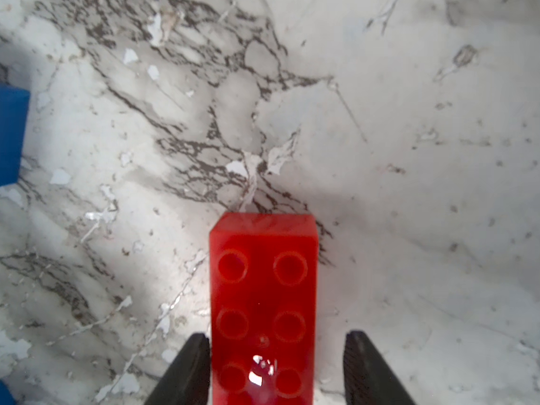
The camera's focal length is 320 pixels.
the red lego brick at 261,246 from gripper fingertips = 3.3 cm
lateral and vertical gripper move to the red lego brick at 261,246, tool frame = left: 0.3 cm, then up: 3.2 cm
